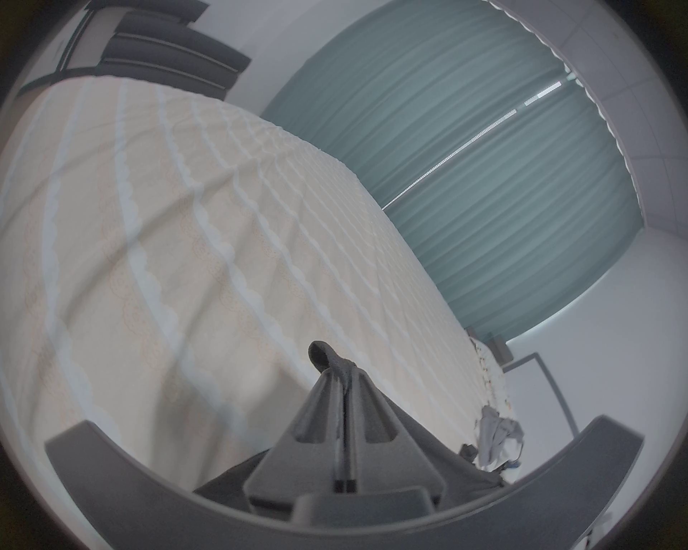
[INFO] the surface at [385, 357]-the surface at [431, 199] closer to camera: the surface at [385, 357]
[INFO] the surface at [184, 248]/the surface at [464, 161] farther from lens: the surface at [464, 161]
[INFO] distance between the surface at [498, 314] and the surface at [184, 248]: 2.100 m
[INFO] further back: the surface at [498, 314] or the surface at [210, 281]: the surface at [498, 314]
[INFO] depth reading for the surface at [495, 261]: 1.274 m
